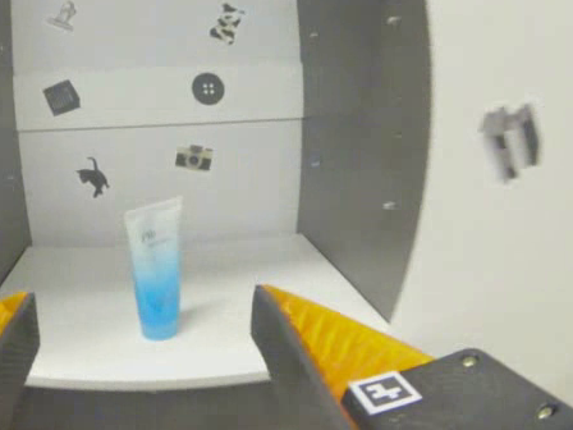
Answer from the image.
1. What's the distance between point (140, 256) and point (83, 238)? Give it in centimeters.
Straight line: 24.0 cm.
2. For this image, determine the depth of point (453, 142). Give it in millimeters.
About 239 mm.
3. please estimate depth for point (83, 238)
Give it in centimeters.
Roughly 47.8 cm from the viewpoint.
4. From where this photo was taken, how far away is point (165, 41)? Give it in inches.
I'd estimate 17.0 in.
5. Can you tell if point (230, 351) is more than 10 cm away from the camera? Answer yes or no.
yes
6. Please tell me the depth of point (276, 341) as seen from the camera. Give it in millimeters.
135 mm.
